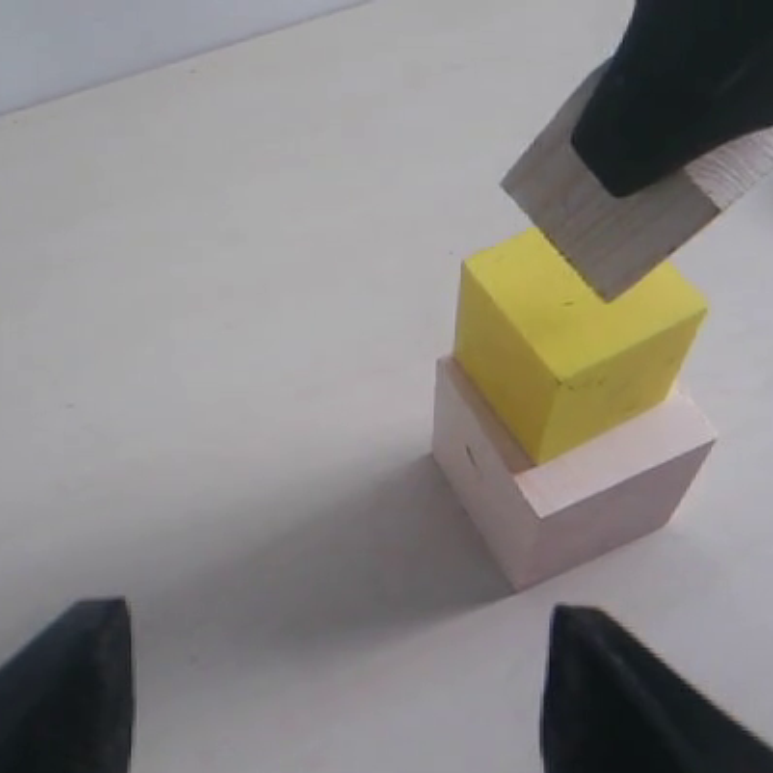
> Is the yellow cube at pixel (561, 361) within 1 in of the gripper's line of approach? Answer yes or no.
no
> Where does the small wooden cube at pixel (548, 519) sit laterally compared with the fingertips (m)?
right 0.077 m
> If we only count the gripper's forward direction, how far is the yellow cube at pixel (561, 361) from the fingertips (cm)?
19.7 cm
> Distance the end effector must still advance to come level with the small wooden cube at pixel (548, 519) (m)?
0.218 m
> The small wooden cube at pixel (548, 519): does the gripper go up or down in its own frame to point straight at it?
down
